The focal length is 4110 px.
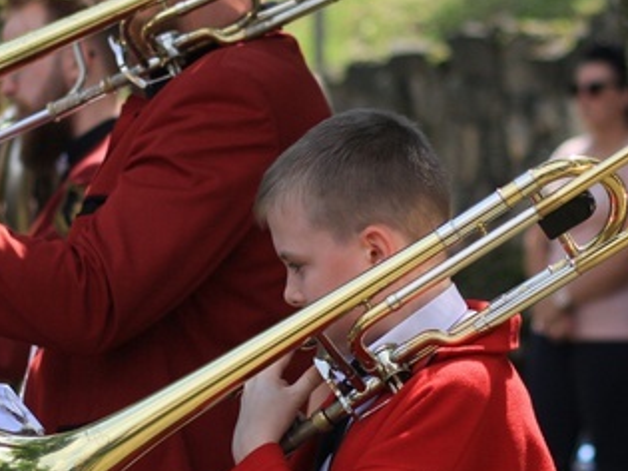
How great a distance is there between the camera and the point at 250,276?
6046mm

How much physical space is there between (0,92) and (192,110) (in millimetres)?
3234

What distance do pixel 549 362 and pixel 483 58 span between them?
19.4ft

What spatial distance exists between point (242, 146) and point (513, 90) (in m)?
12.8

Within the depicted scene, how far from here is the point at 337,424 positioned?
499cm

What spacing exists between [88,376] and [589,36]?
12.9 m

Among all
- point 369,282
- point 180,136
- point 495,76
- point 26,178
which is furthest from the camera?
point 495,76

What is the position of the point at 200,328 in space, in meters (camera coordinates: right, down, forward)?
(-0.17, 0.14, 6.06)

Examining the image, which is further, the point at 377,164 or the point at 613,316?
the point at 613,316

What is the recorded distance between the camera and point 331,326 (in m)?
4.93

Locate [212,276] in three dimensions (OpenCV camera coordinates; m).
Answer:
(-0.15, 0.06, 6.00)

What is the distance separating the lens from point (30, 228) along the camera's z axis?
28.6 feet

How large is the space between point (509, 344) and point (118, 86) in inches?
57.3

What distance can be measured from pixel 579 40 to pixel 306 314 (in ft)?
45.6

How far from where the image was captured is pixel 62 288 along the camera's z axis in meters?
5.62

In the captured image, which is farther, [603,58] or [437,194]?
[603,58]

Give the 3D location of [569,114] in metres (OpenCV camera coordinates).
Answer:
(1.13, -0.53, 18.20)

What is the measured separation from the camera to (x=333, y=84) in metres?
21.0

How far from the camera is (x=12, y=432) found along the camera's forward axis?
4997mm

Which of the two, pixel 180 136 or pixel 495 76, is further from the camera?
pixel 495 76

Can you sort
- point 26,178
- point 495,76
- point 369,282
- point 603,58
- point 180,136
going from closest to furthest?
point 369,282
point 180,136
point 26,178
point 603,58
point 495,76

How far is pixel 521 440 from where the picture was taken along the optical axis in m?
4.82

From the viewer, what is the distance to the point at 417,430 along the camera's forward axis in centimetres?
470
